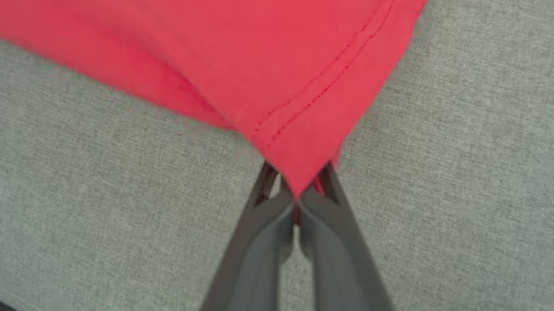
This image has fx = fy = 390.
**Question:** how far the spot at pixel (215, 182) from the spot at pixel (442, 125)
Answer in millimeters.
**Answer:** 104

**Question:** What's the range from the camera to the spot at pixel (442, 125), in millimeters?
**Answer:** 167

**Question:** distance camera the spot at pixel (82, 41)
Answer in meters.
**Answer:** 0.176

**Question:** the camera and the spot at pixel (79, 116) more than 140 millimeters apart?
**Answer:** yes

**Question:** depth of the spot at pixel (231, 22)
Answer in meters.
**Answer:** 0.165

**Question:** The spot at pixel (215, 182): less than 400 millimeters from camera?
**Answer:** yes

